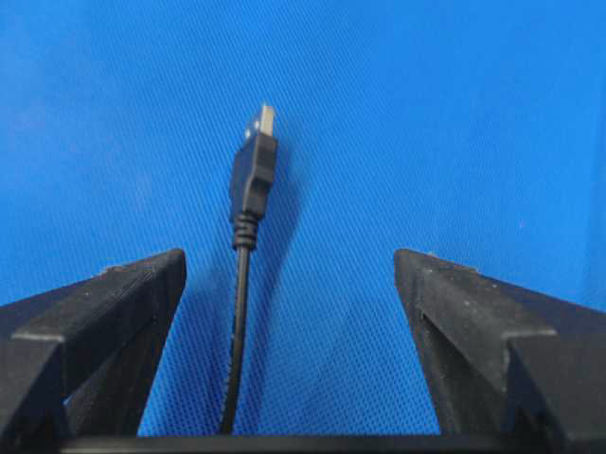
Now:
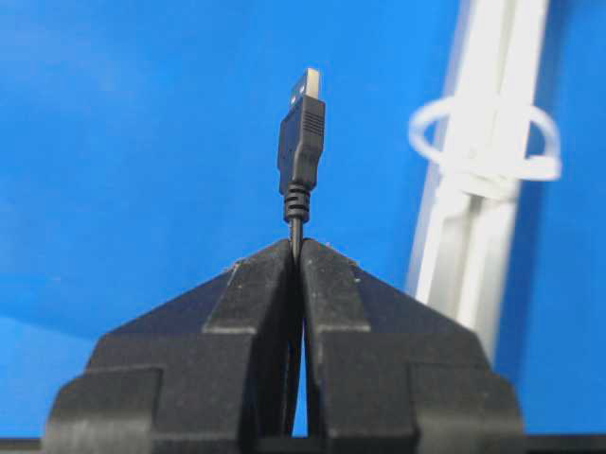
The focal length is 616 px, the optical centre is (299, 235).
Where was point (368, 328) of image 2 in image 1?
on the gripper
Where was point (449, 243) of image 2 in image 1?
out of view
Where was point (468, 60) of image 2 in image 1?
out of view
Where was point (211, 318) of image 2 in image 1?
on the gripper
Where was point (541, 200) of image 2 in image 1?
out of view
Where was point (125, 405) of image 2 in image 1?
on the gripper
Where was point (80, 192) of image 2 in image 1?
hidden
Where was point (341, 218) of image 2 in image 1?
hidden
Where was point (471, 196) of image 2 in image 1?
out of view
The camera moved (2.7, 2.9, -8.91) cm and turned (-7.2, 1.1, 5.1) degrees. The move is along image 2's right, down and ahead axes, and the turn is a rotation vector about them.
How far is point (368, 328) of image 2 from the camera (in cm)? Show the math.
In image 1: it moves with the camera, so can't triangulate
Depth ~ 9.6 cm
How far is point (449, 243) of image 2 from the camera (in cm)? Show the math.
In image 1: out of view, so can't triangulate
Depth ~ 23.3 cm
